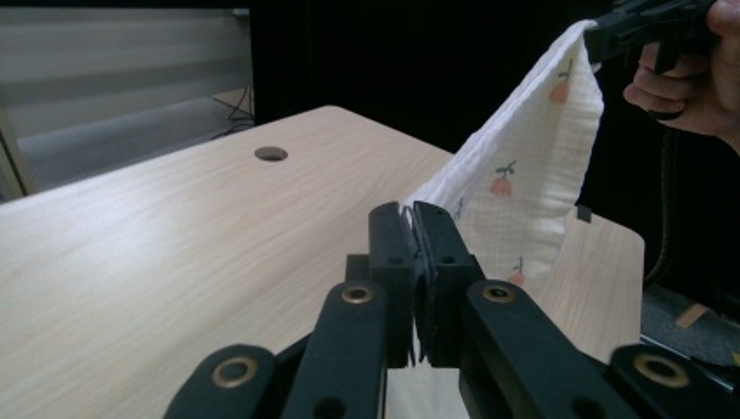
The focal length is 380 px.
| nearer item, the spot at [671, 315] vs the spot at [705, 177] | the spot at [705, 177] |
| true distance the spot at [705, 177] to the spot at [164, 88] | 1909 mm |
| the spot at [102, 89] z distance from camera | 1349 mm |
| Euclidean distance the spot at [102, 89] to the spot at [262, 276] | 1391 mm |
| the spot at [164, 88] to the spot at [262, 276] depth separation | 1163 mm |
